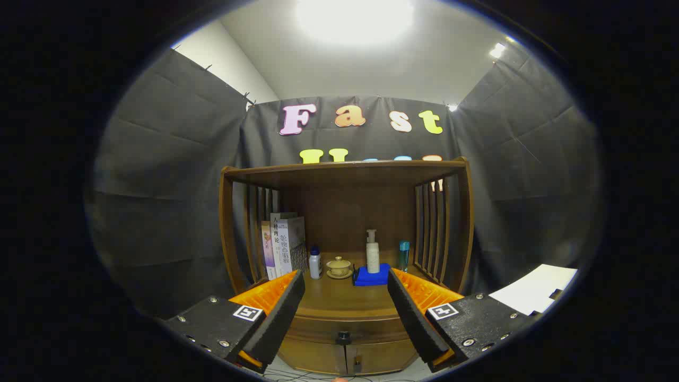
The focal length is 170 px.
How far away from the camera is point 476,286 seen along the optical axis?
79.0 centimetres

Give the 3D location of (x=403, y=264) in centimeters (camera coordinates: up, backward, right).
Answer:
(-26.5, -54.0, 20.7)

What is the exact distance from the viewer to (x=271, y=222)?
0.501 m

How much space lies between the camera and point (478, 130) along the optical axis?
0.918 m

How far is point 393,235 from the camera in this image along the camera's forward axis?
2.091 ft

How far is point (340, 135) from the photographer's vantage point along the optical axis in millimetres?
1273

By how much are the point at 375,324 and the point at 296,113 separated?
1.594 m

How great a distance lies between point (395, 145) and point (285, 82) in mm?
2354

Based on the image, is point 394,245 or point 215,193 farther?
point 215,193

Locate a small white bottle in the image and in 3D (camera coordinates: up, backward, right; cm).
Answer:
[314, 263], at (-24.1, -51.8, -9.4)

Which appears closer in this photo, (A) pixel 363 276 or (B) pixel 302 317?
(B) pixel 302 317

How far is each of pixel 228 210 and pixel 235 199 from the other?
2.288ft

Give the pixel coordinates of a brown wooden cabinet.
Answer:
[344, 180]

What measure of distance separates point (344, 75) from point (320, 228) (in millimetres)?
2594

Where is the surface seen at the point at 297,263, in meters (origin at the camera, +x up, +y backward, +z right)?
(-0.245, -0.512, -0.151)

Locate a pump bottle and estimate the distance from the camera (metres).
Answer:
(373, 254), 0.552 metres

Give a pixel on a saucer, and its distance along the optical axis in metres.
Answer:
[346,275], 0.525 metres

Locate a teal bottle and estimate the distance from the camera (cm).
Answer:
[404, 254], 53.9 cm

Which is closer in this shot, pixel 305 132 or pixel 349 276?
pixel 349 276

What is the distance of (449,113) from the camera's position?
1287 millimetres

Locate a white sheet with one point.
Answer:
(532,289)

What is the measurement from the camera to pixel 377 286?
1.520 feet

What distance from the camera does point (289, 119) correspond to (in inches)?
49.56
